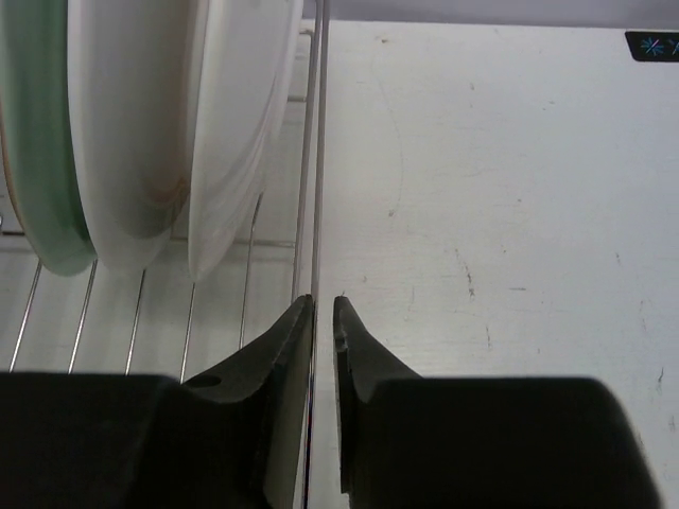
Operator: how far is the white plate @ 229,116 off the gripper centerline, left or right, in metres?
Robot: left: 0.030
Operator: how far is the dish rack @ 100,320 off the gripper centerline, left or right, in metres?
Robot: left: 0.141
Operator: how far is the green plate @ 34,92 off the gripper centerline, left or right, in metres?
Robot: left: 0.077
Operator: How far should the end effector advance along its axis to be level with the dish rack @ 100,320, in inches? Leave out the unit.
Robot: 1.9
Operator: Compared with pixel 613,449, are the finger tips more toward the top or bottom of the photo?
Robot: top
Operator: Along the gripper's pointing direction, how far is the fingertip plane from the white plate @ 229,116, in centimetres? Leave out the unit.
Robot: 4.0
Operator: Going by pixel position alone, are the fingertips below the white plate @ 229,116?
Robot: yes
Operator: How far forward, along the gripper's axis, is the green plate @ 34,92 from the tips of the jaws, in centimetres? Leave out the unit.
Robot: 2.4
